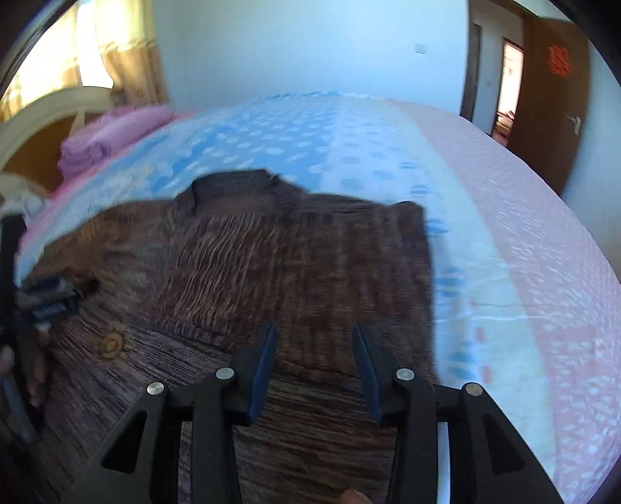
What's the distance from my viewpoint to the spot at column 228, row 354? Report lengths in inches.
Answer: 5.6
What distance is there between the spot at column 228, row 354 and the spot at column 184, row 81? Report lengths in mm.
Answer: 2466
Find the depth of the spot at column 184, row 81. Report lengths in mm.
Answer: 1445
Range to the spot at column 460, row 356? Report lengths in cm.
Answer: 13.4
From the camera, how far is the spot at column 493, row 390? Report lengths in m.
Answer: 0.115
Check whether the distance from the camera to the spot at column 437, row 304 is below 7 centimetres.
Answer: no
